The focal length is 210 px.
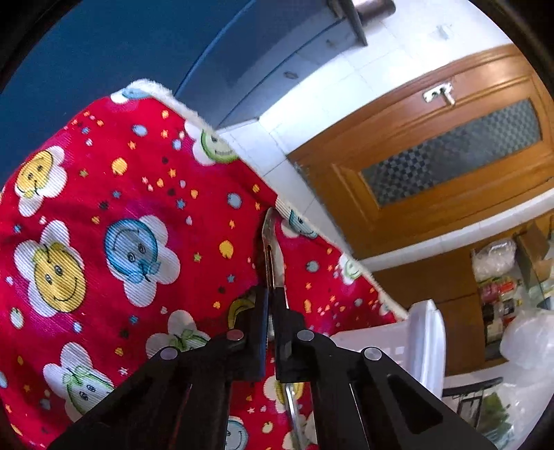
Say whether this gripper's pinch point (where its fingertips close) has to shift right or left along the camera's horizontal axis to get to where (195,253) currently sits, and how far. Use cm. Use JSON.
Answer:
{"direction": "left", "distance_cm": 3.8}

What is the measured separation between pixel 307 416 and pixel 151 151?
0.662 ft

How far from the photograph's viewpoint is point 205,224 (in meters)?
0.109

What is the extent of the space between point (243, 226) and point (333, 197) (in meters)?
1.223

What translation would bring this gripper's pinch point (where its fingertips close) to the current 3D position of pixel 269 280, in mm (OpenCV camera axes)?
(-2, -10, -9)

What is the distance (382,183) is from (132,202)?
1.223 m

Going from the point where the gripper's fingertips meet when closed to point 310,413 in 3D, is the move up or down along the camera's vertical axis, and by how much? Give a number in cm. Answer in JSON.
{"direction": "down", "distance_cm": 9.6}

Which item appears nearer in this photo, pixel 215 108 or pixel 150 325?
pixel 150 325

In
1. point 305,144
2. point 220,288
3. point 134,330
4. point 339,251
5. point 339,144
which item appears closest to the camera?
point 134,330

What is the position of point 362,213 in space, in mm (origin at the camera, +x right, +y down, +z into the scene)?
(548, -148, 1224)

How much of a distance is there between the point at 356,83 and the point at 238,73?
652mm

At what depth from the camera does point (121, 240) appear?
78 mm

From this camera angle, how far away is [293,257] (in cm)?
14.2

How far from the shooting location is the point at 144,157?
0.092m

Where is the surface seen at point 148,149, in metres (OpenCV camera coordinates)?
(-0.067, -0.047, 0.094)

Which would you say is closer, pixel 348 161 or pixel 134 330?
pixel 134 330

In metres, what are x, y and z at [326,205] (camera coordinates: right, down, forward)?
(0.337, -0.201, 1.316)

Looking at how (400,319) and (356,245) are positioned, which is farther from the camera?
(356,245)

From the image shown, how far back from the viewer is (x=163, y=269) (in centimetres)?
8.9

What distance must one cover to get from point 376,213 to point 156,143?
128.6 cm

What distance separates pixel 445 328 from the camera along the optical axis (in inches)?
25.07

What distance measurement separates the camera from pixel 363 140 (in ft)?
3.172

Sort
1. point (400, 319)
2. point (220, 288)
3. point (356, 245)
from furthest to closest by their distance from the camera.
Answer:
point (356, 245) > point (400, 319) > point (220, 288)

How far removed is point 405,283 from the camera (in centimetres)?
101.3

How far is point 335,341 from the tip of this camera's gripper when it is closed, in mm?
72

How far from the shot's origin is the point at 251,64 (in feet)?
1.584

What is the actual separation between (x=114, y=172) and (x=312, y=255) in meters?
0.136
